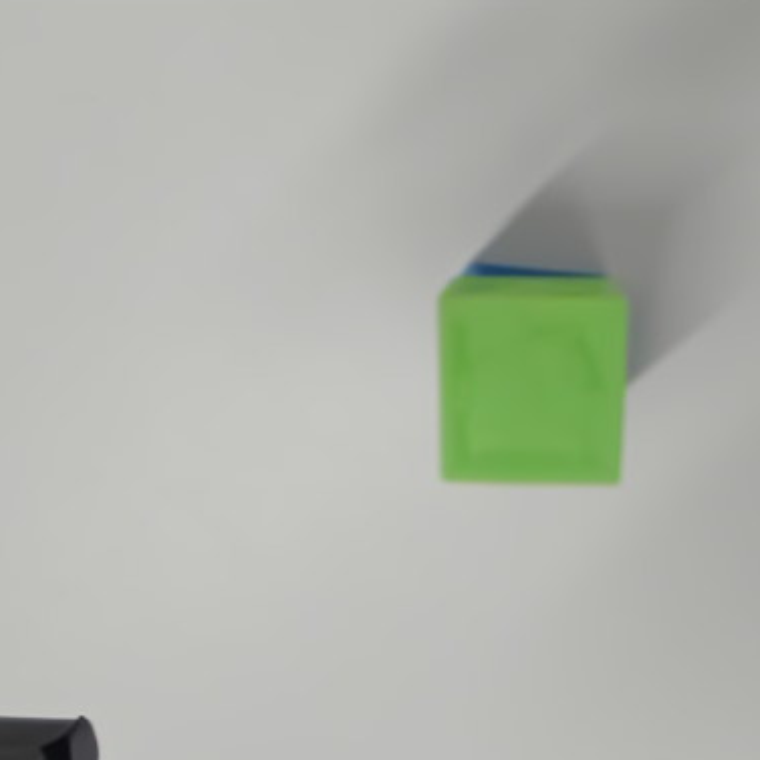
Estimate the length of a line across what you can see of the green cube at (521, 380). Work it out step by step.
Physical size: about 5.2 cm
Endpoints: (442, 380), (625, 380)
Apparent size = 625 - 442 = 183 px
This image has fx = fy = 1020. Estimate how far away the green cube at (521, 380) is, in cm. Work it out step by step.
Distance = focal length * physical size / apparent size = 1020 * 5.2 / 183 = 29.0 cm
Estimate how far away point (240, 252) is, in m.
0.383
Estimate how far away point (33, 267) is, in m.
0.385
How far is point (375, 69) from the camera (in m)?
0.364
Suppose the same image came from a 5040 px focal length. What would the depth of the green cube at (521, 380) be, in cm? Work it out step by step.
Distance = focal length * physical size / apparent size = 5040 * 5.2 / 183 = 143.2 cm
